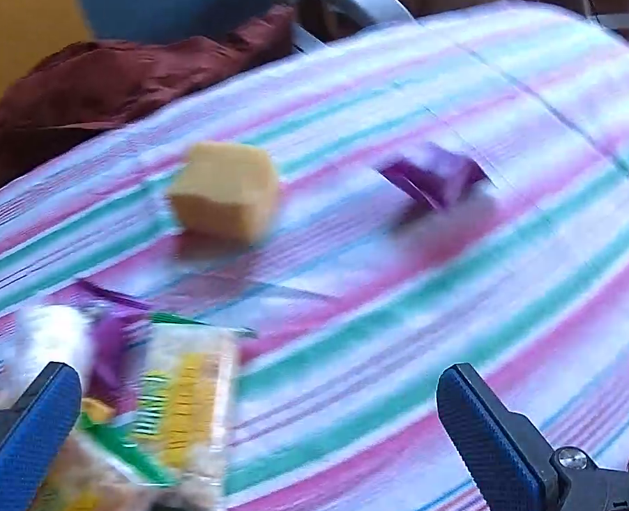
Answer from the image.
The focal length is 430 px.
From the lens, the spot at [4, 390] is about 16 cm away.
From the lens, the spot at [258, 227] is about 26 cm away.
From the lens, the spot at [482, 144] is about 30 cm away.
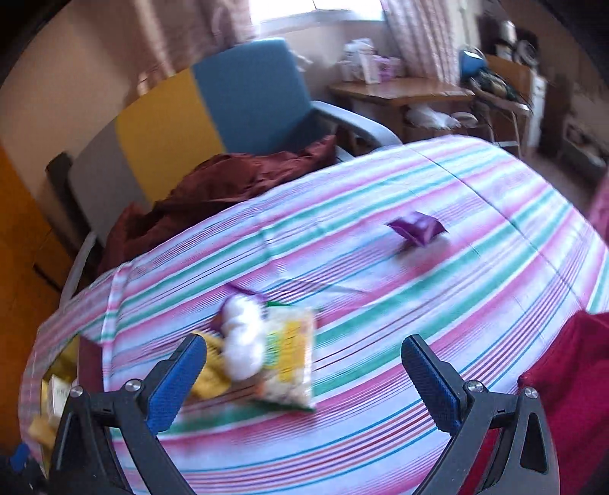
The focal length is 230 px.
From the lens, the spot at [429, 370] is about 8 cm away.
From the lens, the spot at [423, 169] is about 34 cm away.
From the lens, the spot at [504, 274] is about 20 cm away.
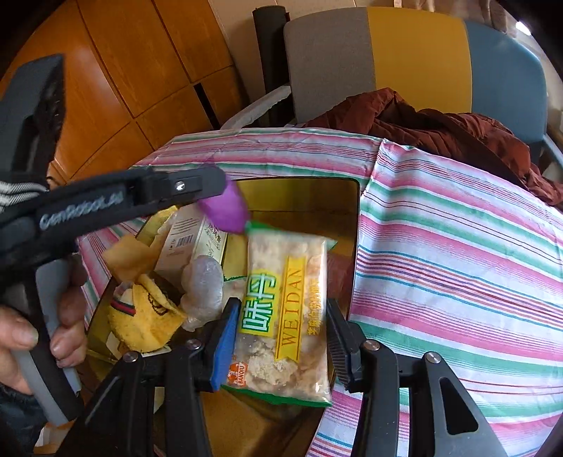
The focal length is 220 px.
From the lens, the spot at [237, 90] is about 108 cm away.
From the lens, the spot at [178, 266] is about 19 cm away.
From the lens, the spot at [320, 262] is about 11 cm away.
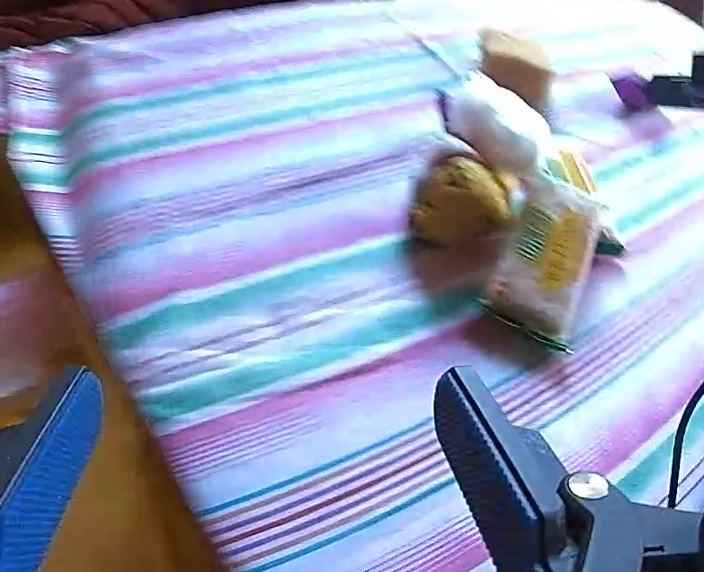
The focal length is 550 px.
From the lens, the spot at [259, 445] is about 23 cm away.
From the lens, the spot at [619, 238] is about 33 cm away.
From the lens, the spot at [299, 174] is about 34 cm away.
